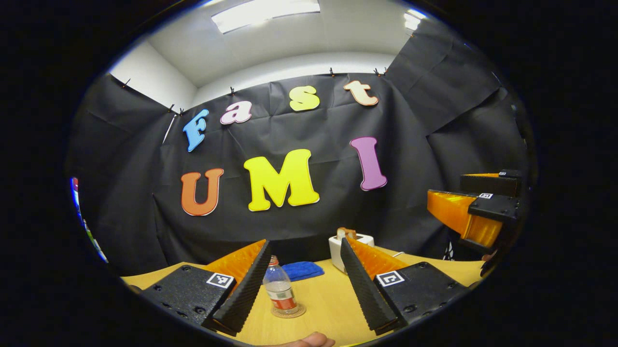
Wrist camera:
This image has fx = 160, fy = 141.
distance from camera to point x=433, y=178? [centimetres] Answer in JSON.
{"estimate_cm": 61}

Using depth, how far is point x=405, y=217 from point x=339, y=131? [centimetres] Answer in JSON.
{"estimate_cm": 62}

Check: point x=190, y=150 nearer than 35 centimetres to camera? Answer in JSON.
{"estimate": false}

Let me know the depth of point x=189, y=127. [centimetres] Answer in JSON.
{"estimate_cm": 89}

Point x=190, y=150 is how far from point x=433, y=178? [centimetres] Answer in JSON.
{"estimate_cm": 147}

